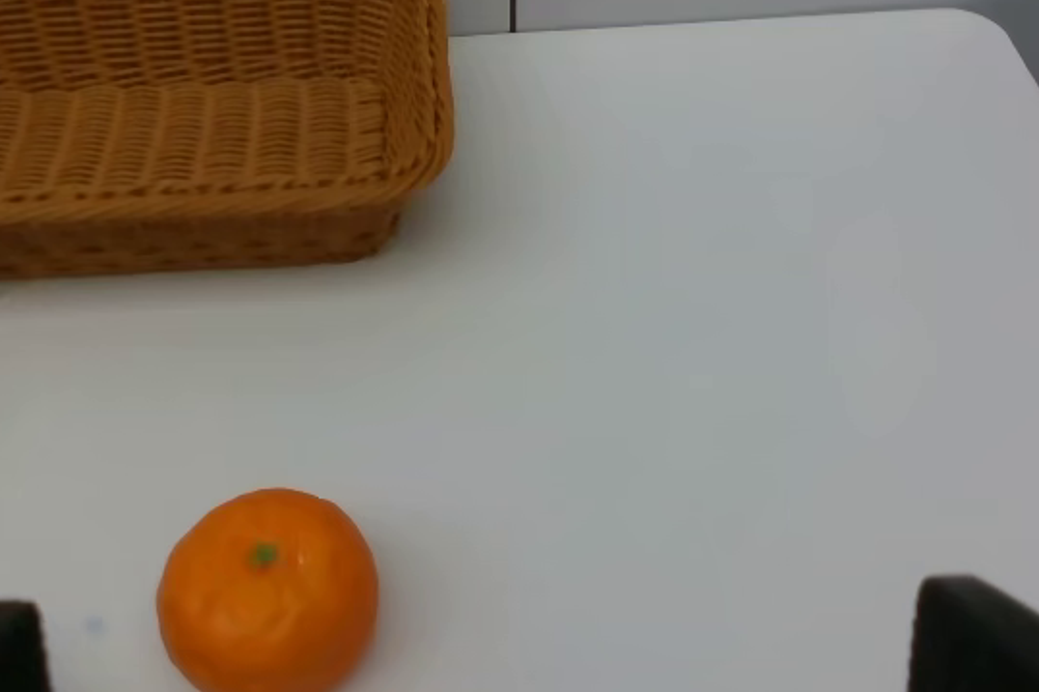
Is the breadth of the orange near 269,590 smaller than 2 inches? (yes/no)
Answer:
no
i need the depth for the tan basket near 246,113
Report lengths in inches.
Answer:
About 24.8 inches from the camera.
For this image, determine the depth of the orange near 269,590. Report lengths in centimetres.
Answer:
It's roughly 37.3 centimetres from the lens.
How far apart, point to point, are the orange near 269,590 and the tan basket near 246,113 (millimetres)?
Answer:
It comes to 331 millimetres.
